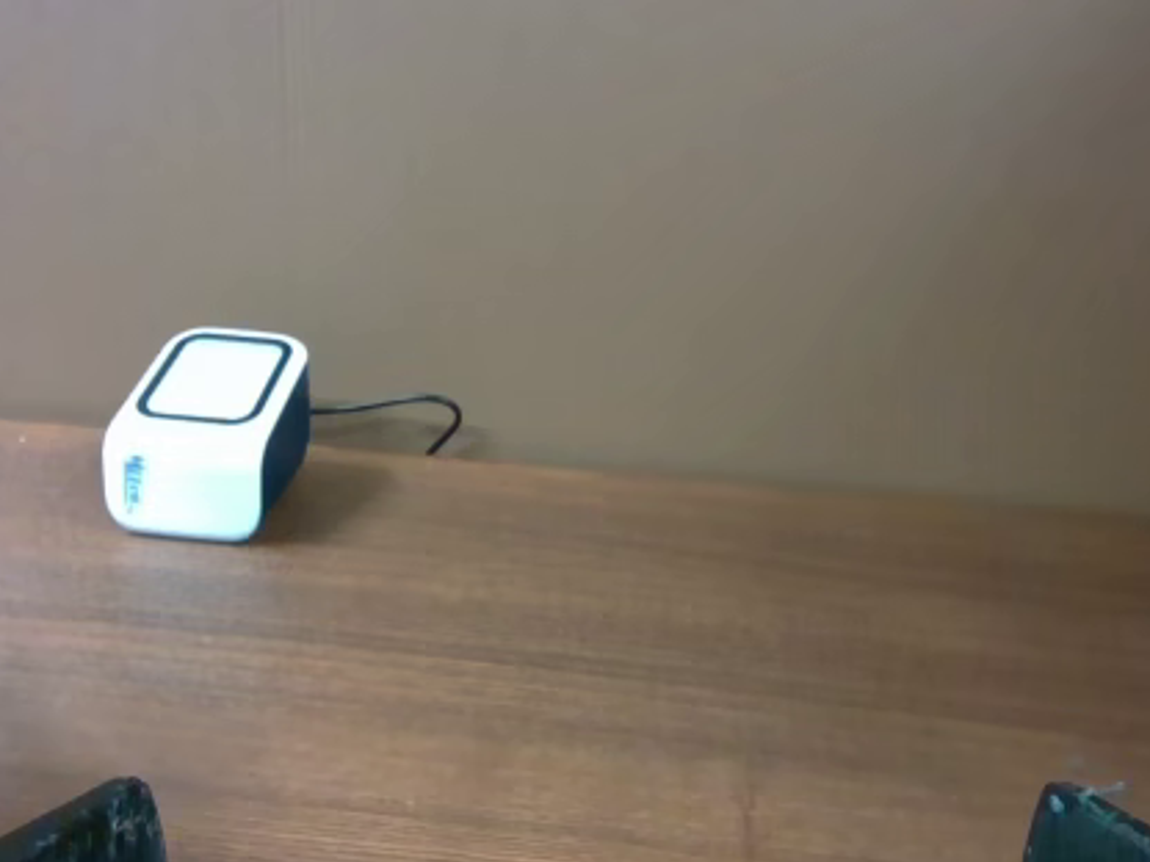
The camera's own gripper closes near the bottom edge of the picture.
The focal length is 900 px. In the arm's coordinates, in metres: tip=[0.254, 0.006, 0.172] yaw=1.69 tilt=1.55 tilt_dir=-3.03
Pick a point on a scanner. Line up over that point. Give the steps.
Scanner: pixel (214, 437)
Where the gripper would land: below the picture
Offset right in the picture ≈ -0.198 m
Offset up in the picture ≈ 0.381 m
Picture right, in the arm's axes = (cos(yaw), sin(yaw)) = (cos(1.69), sin(1.69)) = (-0.119, 0.993)
Picture up, in the arm's axes = (-sin(yaw), cos(yaw)) = (-0.993, -0.119)
Move = offset right × picture right + offset up × picture up = -0.198 × (-0.119, 0.993) + 0.381 × (-0.993, -0.119) = (-0.355, -0.242) m
Target = tip + move = (0.254, 0.006) + (-0.355, -0.242) = (-0.101, -0.236) m
Distance to move = √((-0.355)² + (-0.242)²) = 0.430 m
Lined up already (within 0.02 m)? 0.430 ≥ 0.02, so no
